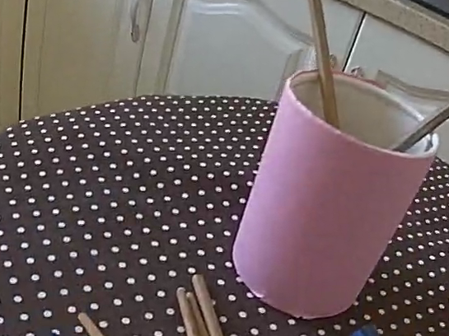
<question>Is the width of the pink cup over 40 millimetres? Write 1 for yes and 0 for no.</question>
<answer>1</answer>
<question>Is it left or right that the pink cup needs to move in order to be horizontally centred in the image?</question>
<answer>Left</answer>
